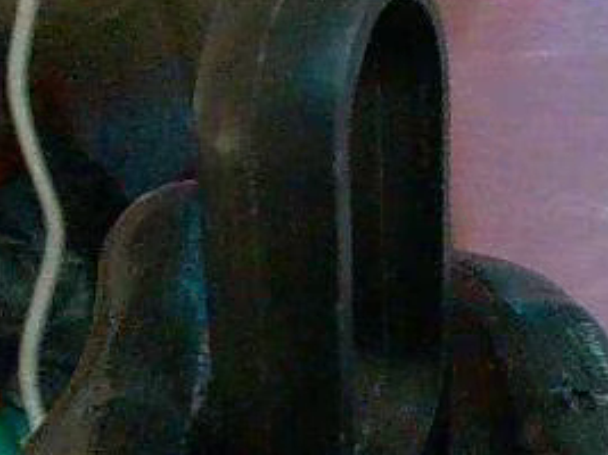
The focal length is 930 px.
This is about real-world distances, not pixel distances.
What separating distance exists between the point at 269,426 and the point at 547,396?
2.0 cm

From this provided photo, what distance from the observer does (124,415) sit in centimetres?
6.0

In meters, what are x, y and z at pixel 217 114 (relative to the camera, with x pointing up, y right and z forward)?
(0.007, -0.006, 0.061)

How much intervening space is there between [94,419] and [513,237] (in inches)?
10.54

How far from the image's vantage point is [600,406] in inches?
2.49

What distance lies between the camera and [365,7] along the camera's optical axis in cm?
6.3

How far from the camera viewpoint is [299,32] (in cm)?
6.1

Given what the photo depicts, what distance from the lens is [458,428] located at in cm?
7.1

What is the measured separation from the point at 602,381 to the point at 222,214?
2.9 cm

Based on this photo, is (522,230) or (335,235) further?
(522,230)

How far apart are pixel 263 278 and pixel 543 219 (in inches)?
10.38

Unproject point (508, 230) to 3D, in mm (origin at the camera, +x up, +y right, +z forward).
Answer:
(-2, 70, 313)

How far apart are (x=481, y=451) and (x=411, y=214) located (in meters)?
0.019

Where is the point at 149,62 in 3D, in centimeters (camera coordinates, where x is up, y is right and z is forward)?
(16.4, -15.5, 91.4)

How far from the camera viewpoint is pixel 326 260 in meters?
0.060

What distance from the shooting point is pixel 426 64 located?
7.1 centimetres

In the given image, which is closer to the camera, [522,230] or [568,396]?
[568,396]

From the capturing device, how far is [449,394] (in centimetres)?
7.2

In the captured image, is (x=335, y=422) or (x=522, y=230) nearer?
(x=335, y=422)

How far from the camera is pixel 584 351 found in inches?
2.66

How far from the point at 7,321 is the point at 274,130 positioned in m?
0.607
